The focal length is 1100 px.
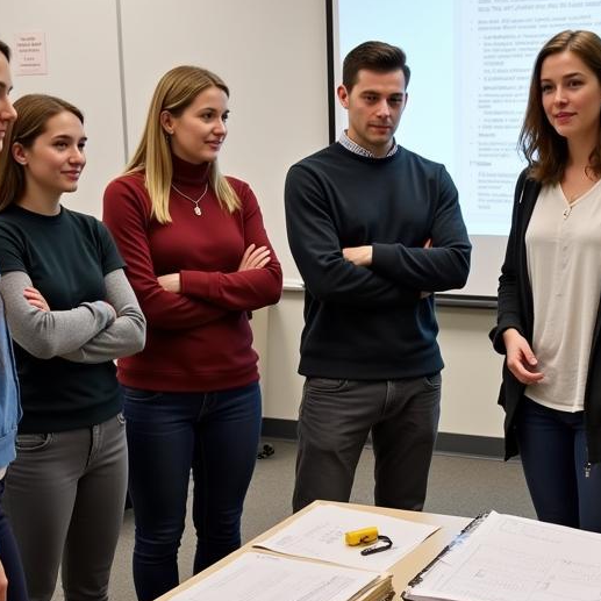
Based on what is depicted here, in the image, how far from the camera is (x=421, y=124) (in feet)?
15.5

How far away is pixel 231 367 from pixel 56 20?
3.39 meters

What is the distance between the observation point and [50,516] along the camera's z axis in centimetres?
223

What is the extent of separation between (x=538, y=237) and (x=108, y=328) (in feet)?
3.03

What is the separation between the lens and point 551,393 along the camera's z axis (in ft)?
7.31

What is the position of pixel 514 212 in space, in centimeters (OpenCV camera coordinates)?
(46, -19, 235)

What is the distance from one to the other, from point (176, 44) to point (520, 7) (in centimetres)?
162

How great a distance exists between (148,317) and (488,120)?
250 centimetres

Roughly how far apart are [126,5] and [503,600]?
435cm

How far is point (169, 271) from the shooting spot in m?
2.62

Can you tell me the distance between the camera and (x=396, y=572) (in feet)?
5.49

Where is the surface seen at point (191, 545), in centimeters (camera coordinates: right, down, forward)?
(-39, 88, 395)

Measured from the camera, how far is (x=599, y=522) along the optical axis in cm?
213

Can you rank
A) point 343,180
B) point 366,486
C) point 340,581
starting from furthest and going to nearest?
point 366,486 → point 343,180 → point 340,581

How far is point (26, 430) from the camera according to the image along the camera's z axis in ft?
7.34

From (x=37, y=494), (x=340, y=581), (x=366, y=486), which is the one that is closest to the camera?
(x=340, y=581)

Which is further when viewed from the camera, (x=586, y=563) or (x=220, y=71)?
(x=220, y=71)

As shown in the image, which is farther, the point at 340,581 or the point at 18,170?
the point at 18,170

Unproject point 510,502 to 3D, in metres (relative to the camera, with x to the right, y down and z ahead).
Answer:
(0.83, 0.80, 4.26)

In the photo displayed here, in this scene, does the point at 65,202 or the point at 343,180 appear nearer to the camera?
the point at 343,180

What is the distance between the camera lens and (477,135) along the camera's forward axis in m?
4.65

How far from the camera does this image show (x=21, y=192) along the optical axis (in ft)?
7.67

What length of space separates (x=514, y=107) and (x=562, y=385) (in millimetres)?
2576
